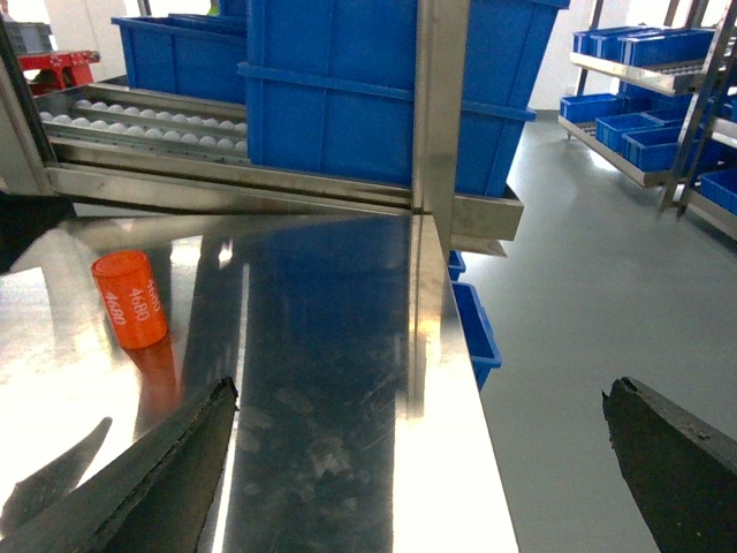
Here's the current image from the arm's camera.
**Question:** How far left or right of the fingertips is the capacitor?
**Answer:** 9.3 inches left

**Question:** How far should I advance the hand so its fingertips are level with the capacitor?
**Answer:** 10.8 inches

